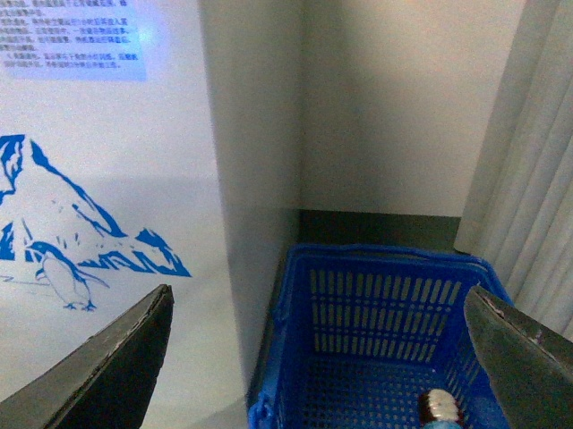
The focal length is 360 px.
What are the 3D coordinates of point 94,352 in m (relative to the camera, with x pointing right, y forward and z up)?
(-0.039, 0.072, -0.027)

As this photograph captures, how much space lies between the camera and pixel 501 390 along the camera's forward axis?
0.281 ft

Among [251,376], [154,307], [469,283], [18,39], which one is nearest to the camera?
[154,307]

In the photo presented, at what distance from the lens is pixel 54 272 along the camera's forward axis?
1.006ft

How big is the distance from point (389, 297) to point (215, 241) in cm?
43.5

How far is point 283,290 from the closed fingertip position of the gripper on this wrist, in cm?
40.8

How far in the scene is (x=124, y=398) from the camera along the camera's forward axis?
0.08m

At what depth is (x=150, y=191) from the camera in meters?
0.25

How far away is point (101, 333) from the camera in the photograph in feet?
0.26

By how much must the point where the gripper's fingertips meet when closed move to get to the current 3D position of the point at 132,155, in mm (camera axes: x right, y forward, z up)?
(-111, 138, 65)

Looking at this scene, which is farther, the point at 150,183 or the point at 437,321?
the point at 437,321

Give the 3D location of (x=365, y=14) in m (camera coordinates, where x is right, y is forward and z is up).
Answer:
(0.136, 0.612, 0.354)

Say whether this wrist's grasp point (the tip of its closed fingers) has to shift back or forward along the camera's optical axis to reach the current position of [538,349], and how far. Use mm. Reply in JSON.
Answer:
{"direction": "back", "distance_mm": 27}

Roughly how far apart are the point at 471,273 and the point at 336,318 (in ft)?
0.80

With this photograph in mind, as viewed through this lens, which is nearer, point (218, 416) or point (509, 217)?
point (218, 416)

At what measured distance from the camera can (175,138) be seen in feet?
0.75

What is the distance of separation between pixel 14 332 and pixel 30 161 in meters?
0.22

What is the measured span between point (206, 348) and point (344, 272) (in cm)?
30.1

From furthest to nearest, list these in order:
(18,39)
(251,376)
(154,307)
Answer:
1. (251,376)
2. (18,39)
3. (154,307)

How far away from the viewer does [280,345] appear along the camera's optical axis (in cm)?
42.8

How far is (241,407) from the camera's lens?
0.40m

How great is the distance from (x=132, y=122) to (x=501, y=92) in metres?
0.63

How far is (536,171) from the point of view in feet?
1.83

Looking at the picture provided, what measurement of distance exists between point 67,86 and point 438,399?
2.193 ft

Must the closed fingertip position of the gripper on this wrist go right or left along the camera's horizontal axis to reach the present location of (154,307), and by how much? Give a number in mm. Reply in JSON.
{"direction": "left", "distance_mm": 40}

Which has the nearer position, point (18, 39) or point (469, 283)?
point (18, 39)

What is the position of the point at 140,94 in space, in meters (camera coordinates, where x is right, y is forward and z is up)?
(-0.090, 0.217, 0.076)
